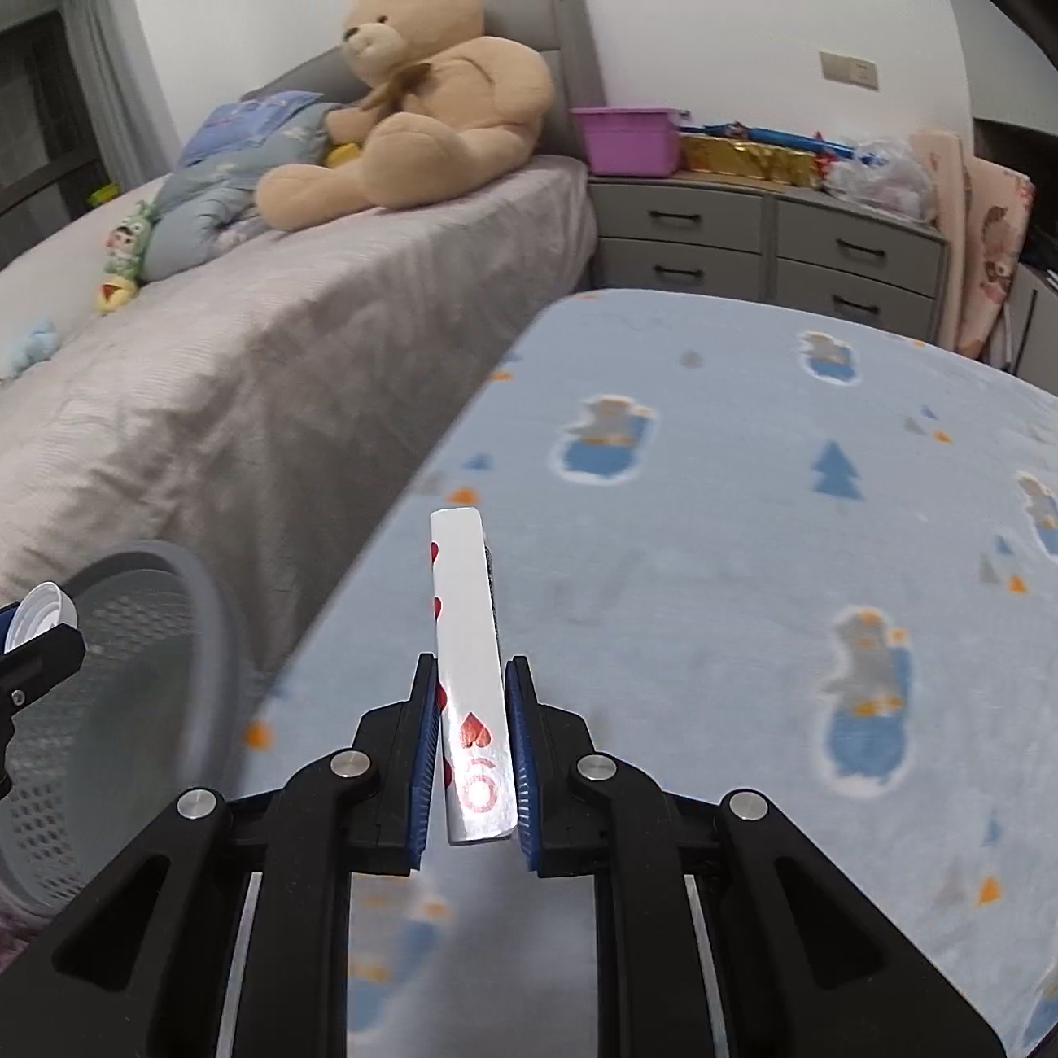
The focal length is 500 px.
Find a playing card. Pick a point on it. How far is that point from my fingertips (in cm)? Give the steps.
Where the fingertips would meet: at (477, 682), depth ≈ 12.9 cm
Playing card: at (478, 791), depth ≈ 9.3 cm
Forward = object depth − fingertip depth = 9.3 − 12.9 = -3.6 cm
Right of the fingertips ≈ 0.0 cm
Down from the fingertips ≈ 1.3 cm
Straight-line distance = √(forward² + right² + down²) = √((-3.6)² + 0.0² + 1.3²) = 3.8 cm
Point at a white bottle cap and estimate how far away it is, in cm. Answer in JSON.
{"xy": [45, 608], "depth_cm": 14.6}
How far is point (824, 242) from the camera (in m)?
0.788
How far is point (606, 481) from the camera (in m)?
0.272
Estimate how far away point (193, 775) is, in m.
0.172
